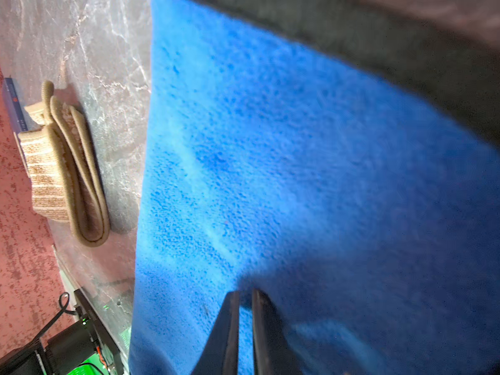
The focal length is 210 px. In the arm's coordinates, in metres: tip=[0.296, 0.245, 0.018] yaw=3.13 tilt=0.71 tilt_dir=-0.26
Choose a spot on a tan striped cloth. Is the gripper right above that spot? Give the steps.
Tan striped cloth: pixel (68, 197)
Spot straight below the gripper: (247, 301)
Gap right in the image ≈ -0.193 m
Gap up in the image ≈ 0.007 m
Image right, in the arm's axes = (cos(yaw), sin(yaw)) = (cos(3.13), sin(3.13)) = (-1.000, 0.012)
Image up, in the arm's axes = (-sin(yaw), cos(yaw)) = (-0.012, -1.000)
Move = gap right × image right + gap up × image up = -0.193 × (-1.000, 0.012) + 0.007 × (-0.012, -1.000) = (0.193, -0.009) m
Target = tip + move = (0.296, 0.245) + (0.193, -0.009) = (0.489, 0.236) m
Distance to move = √(0.193² + (-0.009)²) = 0.193 m
Lined up (within 0.02 m)? 0.193 ≥ 0.02, so no
